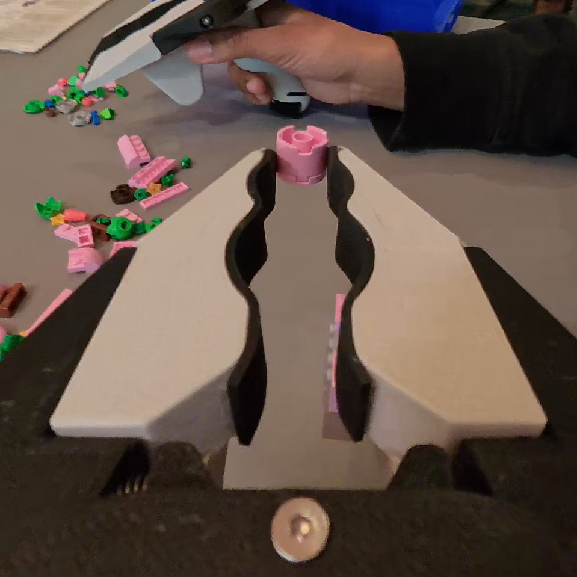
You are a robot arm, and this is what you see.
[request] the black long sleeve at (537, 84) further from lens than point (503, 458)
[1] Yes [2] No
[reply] 1
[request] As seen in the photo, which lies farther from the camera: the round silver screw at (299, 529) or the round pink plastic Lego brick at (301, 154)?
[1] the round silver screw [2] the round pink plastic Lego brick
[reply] 2
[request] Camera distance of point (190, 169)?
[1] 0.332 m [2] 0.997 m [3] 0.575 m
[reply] 1
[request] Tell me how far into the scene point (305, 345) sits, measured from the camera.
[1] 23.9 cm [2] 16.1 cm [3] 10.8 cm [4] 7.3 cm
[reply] 1
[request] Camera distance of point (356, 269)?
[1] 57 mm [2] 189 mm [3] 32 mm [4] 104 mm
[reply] 4
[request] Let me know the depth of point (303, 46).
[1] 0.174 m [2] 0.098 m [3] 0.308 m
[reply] 3
